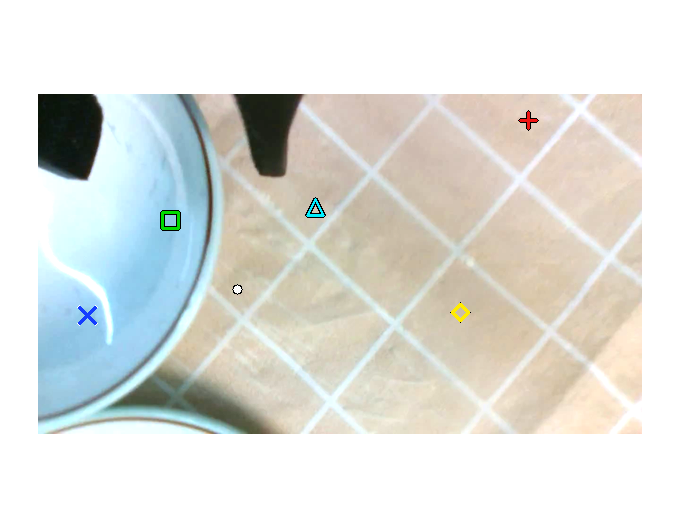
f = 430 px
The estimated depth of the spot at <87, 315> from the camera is 171 millimetres.
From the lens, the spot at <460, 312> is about 177 millimetres away.
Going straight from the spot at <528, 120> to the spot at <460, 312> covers 86 millimetres.
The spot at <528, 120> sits 182 millimetres from the camera.
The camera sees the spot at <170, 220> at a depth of 175 millimetres.
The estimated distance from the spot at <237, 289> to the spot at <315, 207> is 47 millimetres.
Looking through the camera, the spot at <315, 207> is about 178 millimetres away.
